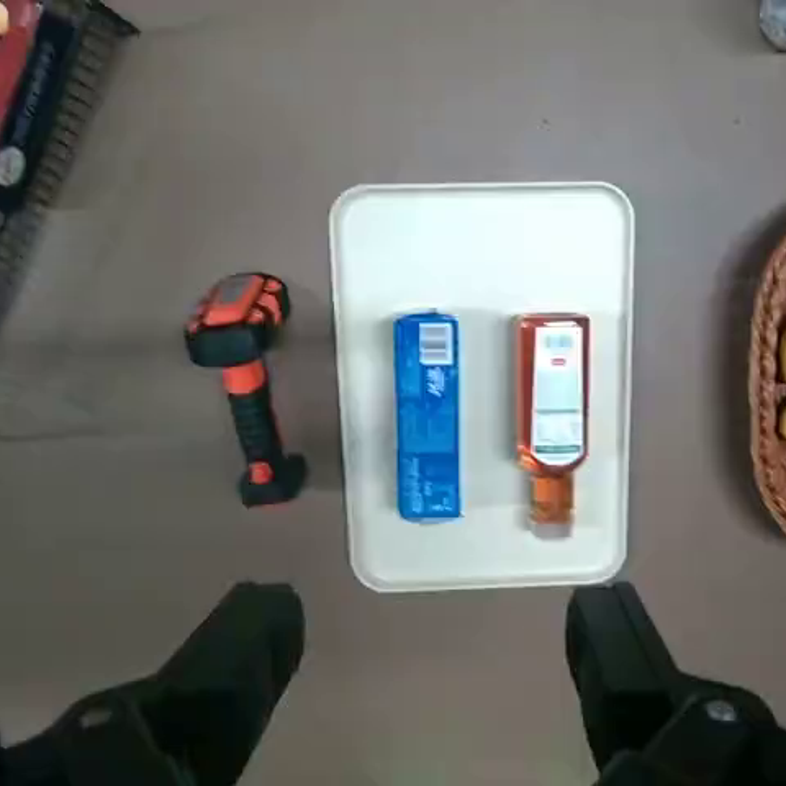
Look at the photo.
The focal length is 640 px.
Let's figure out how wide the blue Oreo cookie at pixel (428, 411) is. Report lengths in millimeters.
roughly 52 millimeters
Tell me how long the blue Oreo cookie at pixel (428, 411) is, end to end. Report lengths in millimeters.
roughly 178 millimeters
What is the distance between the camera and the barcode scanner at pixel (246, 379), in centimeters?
roughly 49.1 centimeters
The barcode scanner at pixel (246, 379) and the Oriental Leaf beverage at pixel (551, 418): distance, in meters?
roughly 0.246 meters
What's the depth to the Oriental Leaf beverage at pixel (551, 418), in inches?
roughly 20.9 inches
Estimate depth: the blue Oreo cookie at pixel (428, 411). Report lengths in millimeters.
roughly 530 millimeters
